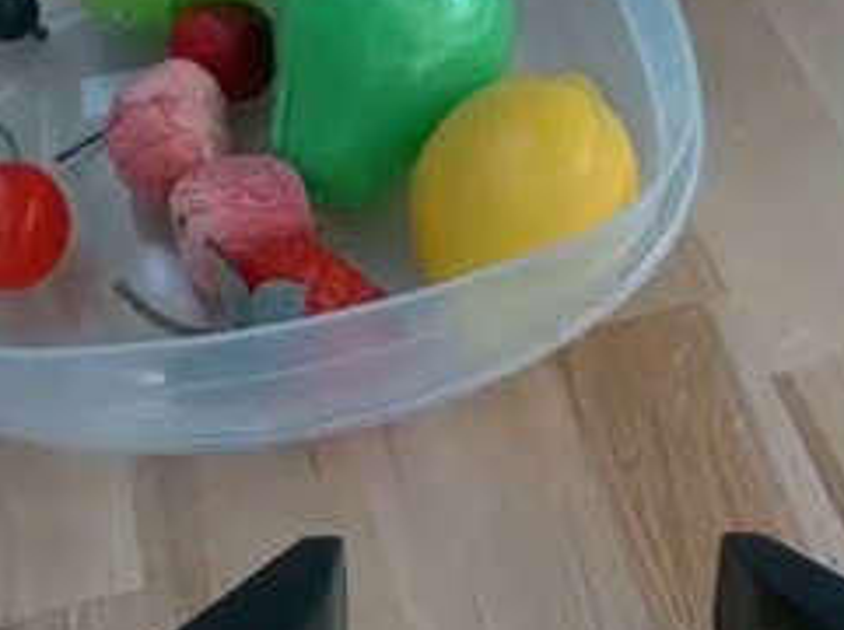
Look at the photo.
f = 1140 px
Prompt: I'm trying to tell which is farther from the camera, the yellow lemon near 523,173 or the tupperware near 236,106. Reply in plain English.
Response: In this photo, of the yellow lemon near 523,173 and the tupperware near 236,106, the more distant one is the tupperware.

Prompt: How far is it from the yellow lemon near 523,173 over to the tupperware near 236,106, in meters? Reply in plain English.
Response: The tupperware near 236,106 lies at a distance from the yellow lemon near 523,173 of about 0.077 m.

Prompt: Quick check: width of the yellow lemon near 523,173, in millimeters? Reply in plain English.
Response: A gripper closing on the yellow lemon near 523,173 needs an opening of about 44 mm.

